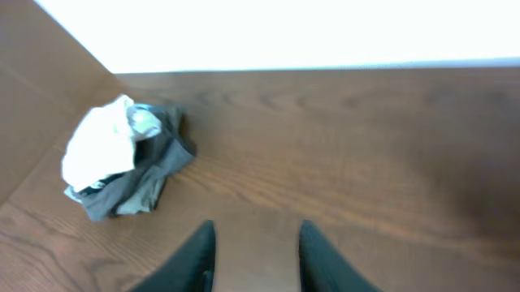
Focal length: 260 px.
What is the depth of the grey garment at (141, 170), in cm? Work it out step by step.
Actual span: about 28.2 cm
Opposite edges: (101, 220), (180, 122)
Span in pixels = sqrt((180 - 101)^2 + (220 - 122)^2) = 126 px
Depth = focal length * actual span / span in pixels = 260 * 28.2 / 126 = 58.2 cm
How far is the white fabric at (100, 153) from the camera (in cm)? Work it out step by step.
Actual span: about 20.8 cm
Opposite edges: (74, 189), (135, 108)
Span in pixels = sqrt((135 - 74)^2 + (189 - 108)^2) = 101 px
Depth = focal length * actual span / span in pixels = 260 * 20.8 / 101 = 53.5 cm
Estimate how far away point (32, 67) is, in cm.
81.2
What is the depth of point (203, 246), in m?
0.07
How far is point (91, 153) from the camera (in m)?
0.54
